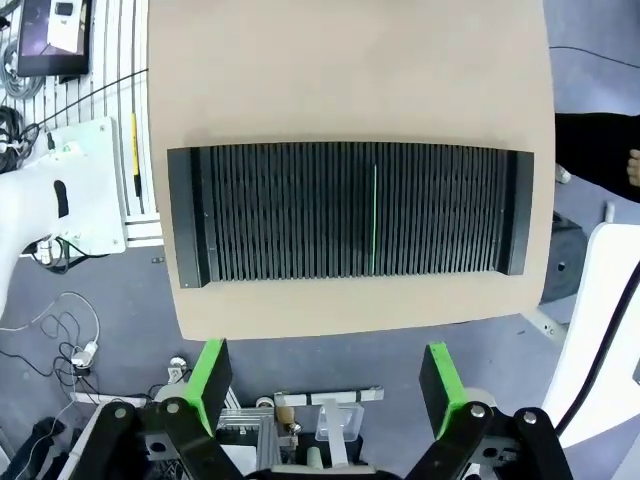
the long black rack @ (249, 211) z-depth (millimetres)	443
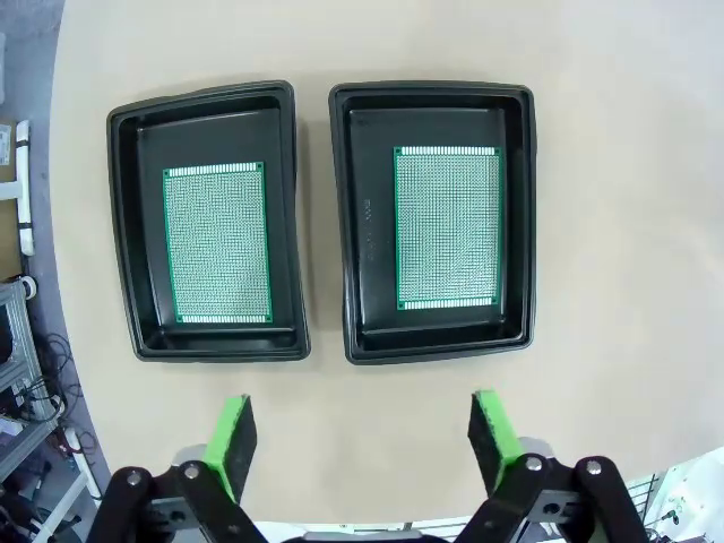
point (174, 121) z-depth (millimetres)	265
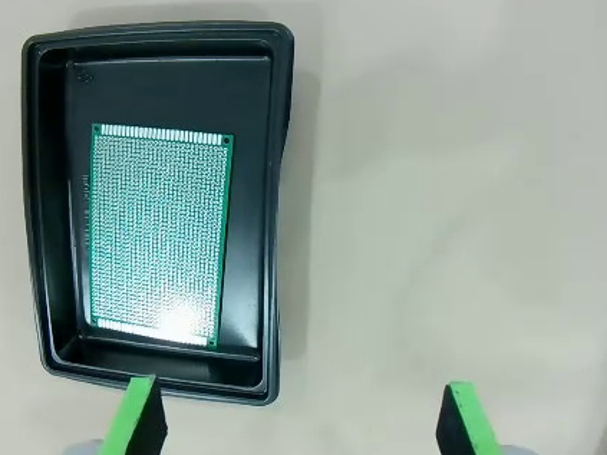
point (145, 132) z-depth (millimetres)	259
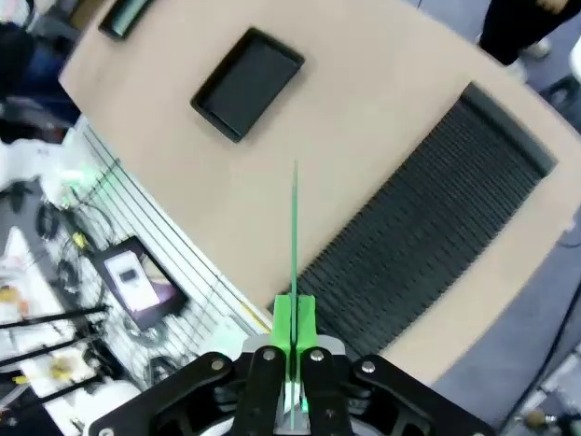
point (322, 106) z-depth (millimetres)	538
